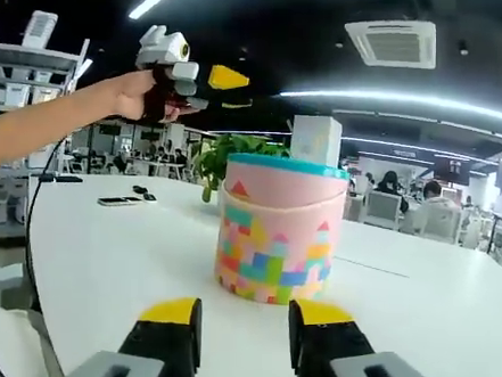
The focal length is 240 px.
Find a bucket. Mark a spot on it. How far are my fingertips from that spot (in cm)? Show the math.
Where the fingertips would meet: pixel (256, 290), depth ≈ 12.8 cm
Bucket: pixel (281, 205), depth ≈ 29.5 cm
Forward = object depth − fingertip depth = 29.5 − 12.8 = 16.7 cm
Right of the fingertips ≈ 4.5 cm
Down from the fingertips ≈ -3.9 cm
Distance = √(forward² + right² + down²) = √(16.7² + 4.5² + (-3.9)²) = 17.7 cm
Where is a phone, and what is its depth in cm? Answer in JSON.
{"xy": [109, 202], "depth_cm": 74.5}
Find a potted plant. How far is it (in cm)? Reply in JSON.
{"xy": [211, 164], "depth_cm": 78.6}
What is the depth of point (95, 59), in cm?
344.4
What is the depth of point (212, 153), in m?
0.77
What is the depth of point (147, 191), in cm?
106.3
